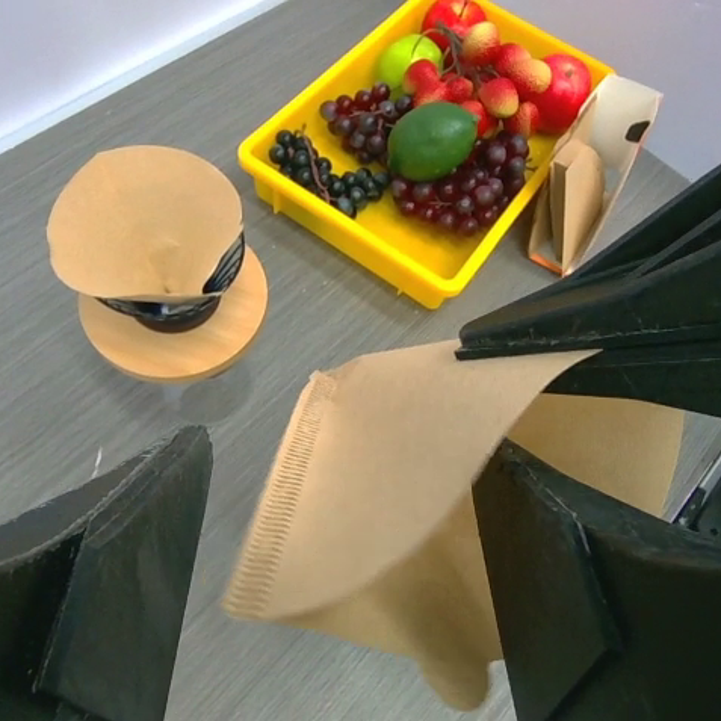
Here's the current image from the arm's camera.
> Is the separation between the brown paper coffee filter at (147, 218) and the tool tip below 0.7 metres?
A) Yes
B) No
A
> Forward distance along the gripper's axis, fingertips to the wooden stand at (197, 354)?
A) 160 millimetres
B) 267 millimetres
A
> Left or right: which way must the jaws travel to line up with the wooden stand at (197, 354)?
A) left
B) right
A
